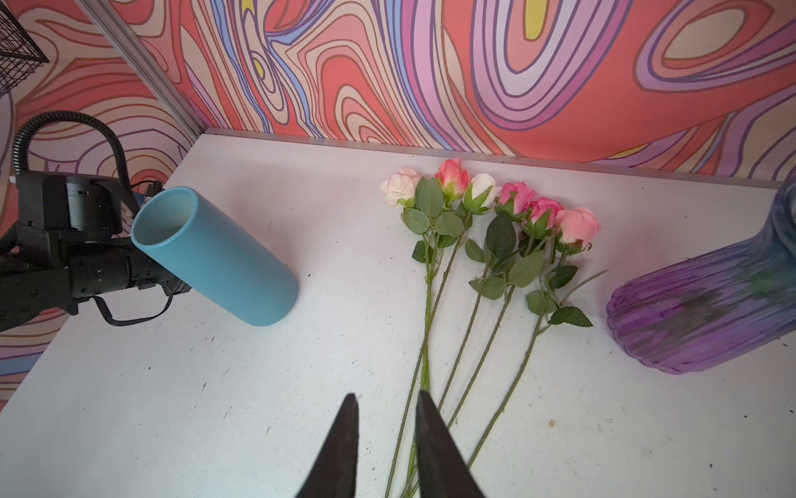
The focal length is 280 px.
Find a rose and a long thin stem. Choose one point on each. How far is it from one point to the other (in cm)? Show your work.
Rose: at (399, 187), depth ≈ 46.8 cm
Long thin stem: at (535, 336), depth ≈ 37.1 cm
Gap across the image ≈ 27.0 cm
Depth gap = 46.8 − 37.1 = 9.7 cm
Straight-line distance = √(gap across the image² + depth gap²) = √(27.0² + 9.7²) = 28.7 cm
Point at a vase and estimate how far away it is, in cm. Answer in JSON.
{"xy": [695, 313], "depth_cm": 26.7}
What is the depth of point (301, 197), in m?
0.551
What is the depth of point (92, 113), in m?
0.542
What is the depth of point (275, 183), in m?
0.581
